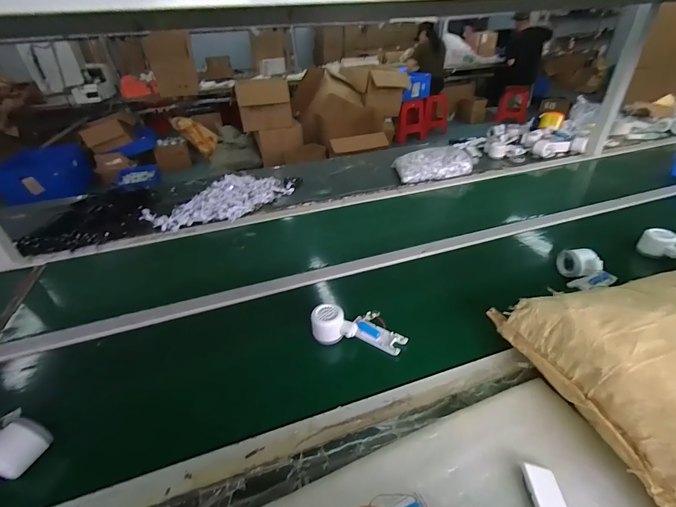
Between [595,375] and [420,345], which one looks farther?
[420,345]

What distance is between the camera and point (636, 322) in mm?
418

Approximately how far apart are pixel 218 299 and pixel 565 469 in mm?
673

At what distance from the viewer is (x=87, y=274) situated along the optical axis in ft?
2.803

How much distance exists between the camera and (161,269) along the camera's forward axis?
0.925 m

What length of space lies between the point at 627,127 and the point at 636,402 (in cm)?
166.2

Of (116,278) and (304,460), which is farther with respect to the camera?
(116,278)

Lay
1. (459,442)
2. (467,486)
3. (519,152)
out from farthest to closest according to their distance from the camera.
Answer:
(519,152), (459,442), (467,486)

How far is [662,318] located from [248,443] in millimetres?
557

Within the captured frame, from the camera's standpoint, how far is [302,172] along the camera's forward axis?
4.352 feet

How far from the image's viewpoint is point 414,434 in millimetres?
458

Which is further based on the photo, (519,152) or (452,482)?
(519,152)

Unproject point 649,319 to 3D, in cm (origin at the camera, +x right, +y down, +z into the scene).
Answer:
(38.9, 8.2, 41.4)

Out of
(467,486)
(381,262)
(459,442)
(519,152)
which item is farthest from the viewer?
(519,152)

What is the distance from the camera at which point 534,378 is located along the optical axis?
518 millimetres

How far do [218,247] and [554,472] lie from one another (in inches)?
35.16

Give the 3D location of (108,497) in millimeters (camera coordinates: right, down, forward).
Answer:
(-285, 304, 413)

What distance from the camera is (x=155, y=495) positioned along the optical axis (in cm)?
41.2

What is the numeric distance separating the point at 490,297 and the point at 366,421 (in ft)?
1.639

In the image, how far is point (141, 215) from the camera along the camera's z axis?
1.033 metres

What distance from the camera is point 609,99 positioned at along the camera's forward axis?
119.3 centimetres

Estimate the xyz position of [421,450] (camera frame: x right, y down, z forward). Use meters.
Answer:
(0.111, 0.262, 0.442)

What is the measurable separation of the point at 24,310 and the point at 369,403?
0.764 m
